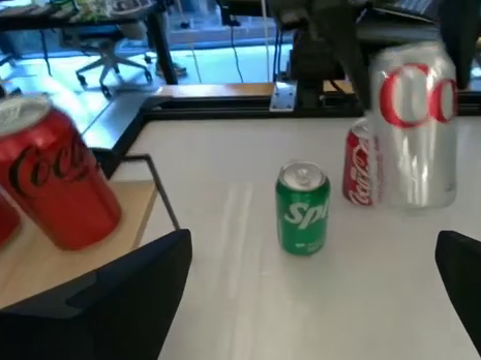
If only the silver-topped can located at (415, 89) can be moved, which way, right or left, should it go in the camera image to line up with the gripper?
Answer: left
Does nudging the red can located at (33, 153) toward the right edge of the picture mean closing in on the green can located at (302, 184) sideways?
Answer: yes
Reading the picture like a line of English text, which of the red can located at (33, 153) or the green can located at (302, 184) would you reach first?
Answer: the red can
If two balls were rolled at equal speed straight from the camera, one to the silver-topped can located at (415, 89) and one to the red-sided can located at (357, 184), which object would be hit first, the red-sided can located at (357, 184) or the silver-topped can located at (415, 89)?
Answer: the silver-topped can
From the camera's view, which side of the gripper, left or right, is the same side the red-sided can located at (357, 184) is on?
Answer: right
